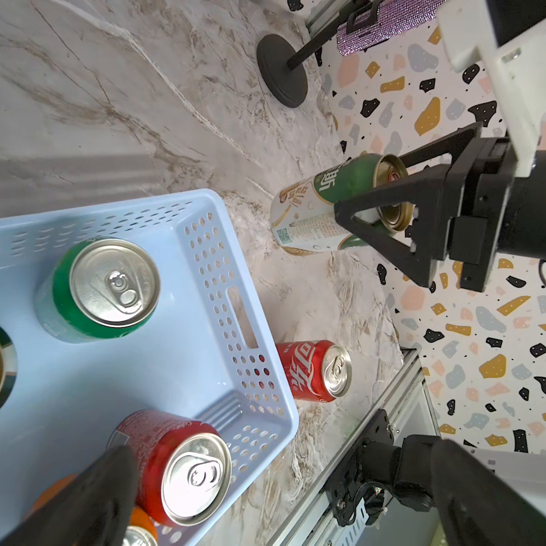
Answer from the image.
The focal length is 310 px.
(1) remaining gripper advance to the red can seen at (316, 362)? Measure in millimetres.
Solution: 193 mm in the pointing direction.
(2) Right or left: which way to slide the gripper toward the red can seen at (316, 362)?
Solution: That's right.
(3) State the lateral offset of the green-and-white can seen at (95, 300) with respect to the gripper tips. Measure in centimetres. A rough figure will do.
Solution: Around 11 cm left.
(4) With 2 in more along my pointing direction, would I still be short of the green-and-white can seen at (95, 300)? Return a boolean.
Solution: True
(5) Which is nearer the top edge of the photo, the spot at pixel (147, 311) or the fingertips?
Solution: The spot at pixel (147, 311) is closer to the top edge than the fingertips.
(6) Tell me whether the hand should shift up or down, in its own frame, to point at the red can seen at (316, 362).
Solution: You'd move down.
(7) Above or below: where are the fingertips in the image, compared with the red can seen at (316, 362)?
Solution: The fingertips appear below the red can seen at (316, 362) in the image.
